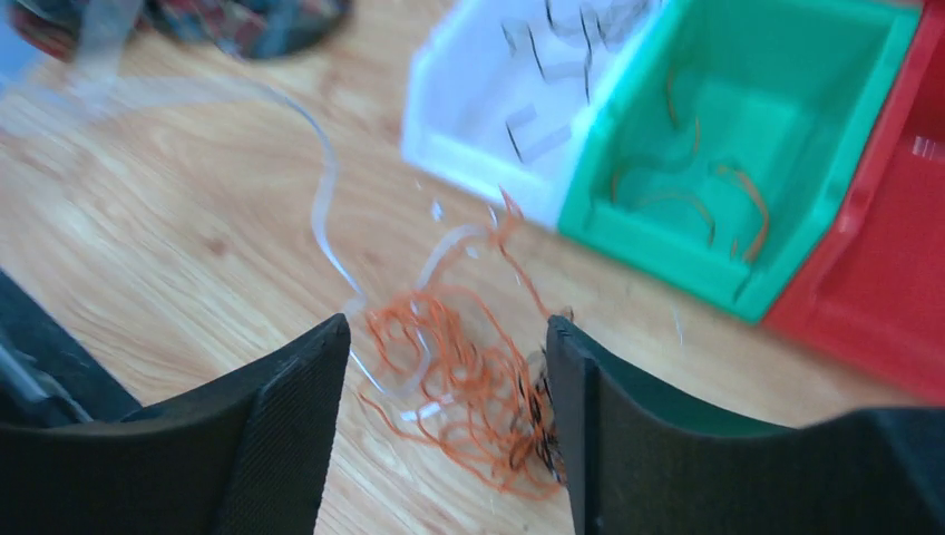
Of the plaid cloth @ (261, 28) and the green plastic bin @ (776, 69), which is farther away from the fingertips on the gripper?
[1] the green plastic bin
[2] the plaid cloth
2
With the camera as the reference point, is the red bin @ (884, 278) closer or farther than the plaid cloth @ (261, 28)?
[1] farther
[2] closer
2
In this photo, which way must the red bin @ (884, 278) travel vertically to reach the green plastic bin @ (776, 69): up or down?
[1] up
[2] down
1
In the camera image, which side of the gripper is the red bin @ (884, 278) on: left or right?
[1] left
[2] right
2
